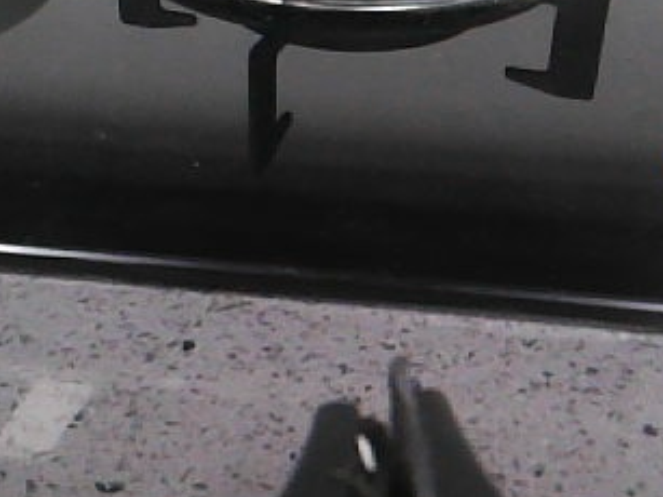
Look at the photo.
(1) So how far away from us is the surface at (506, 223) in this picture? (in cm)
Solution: 24.7 centimeters.
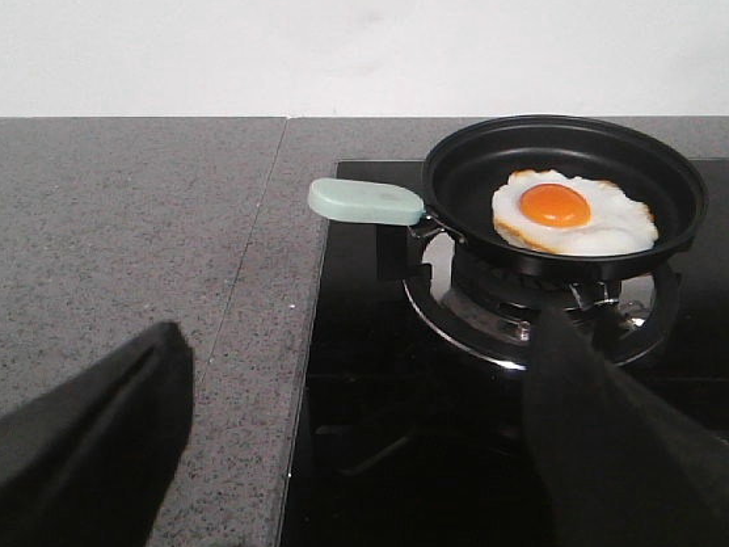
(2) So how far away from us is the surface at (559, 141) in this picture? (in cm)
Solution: 44.4 centimeters.
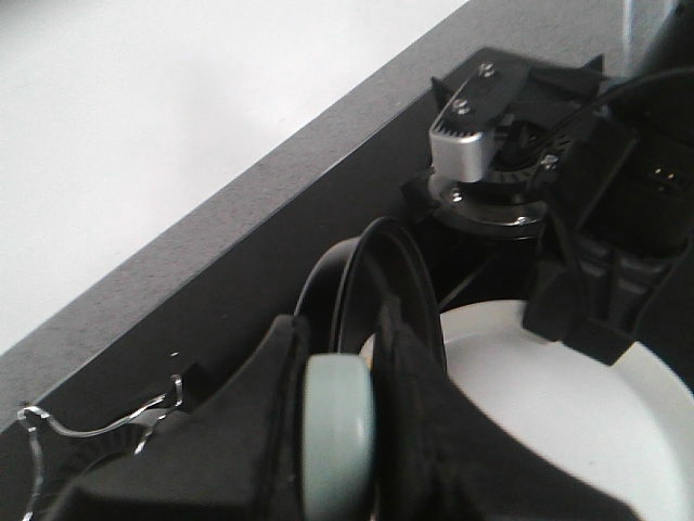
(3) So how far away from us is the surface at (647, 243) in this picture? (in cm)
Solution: 22.5 centimeters.
